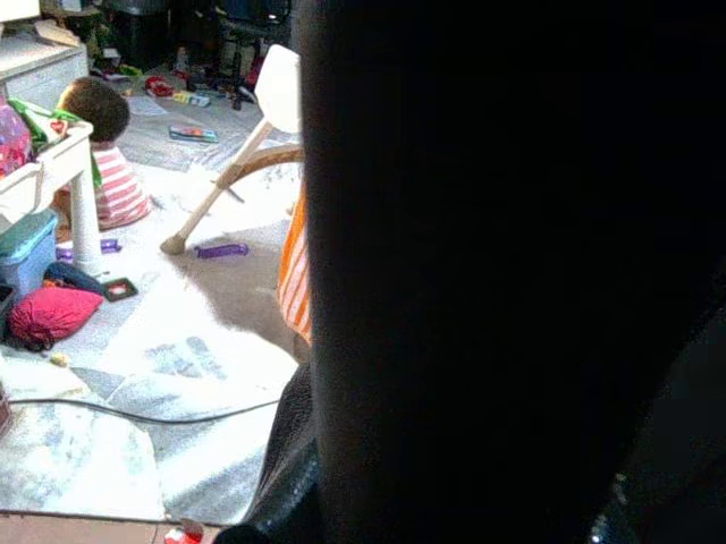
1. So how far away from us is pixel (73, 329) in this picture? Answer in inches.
40.5 in.
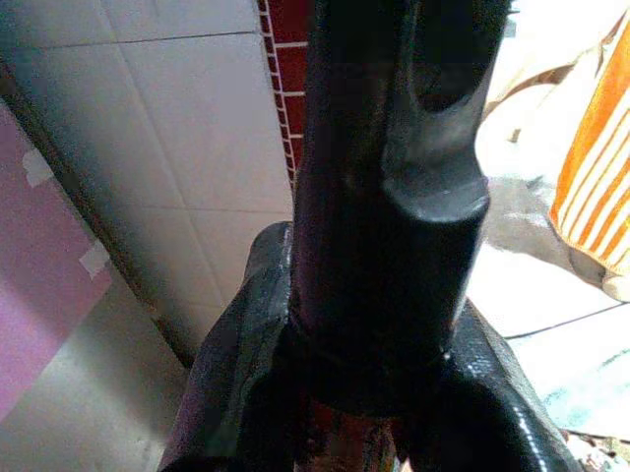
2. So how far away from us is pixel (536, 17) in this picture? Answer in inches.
36.3 in.
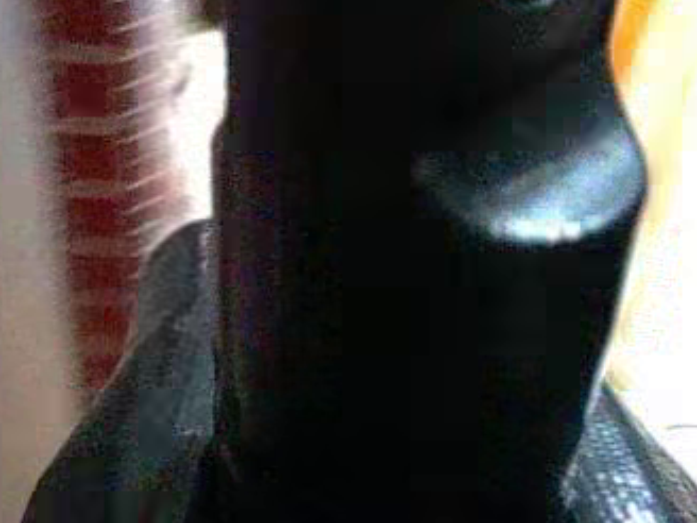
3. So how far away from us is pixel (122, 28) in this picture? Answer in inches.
20.6 in.
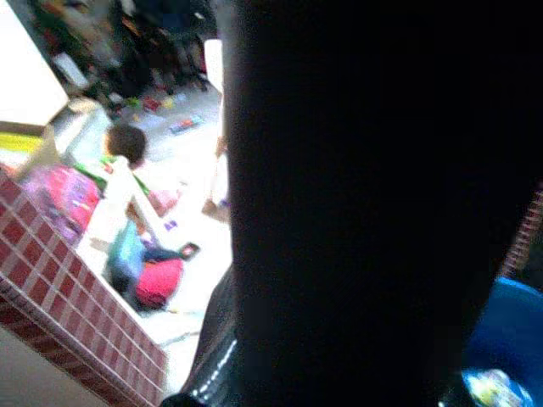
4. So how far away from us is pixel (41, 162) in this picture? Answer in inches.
37.3 in.
